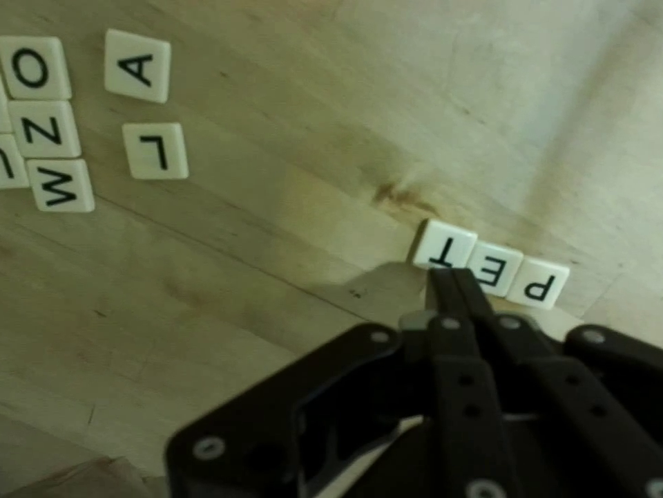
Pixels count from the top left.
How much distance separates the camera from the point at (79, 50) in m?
Approximately 0.163 meters.
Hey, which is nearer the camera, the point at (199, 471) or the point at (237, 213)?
The point at (199, 471).
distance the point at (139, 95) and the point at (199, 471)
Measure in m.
Approximately 0.125 meters.
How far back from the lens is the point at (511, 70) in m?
Approximately 0.157 meters.
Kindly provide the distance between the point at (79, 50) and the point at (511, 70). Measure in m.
Approximately 0.136 meters.
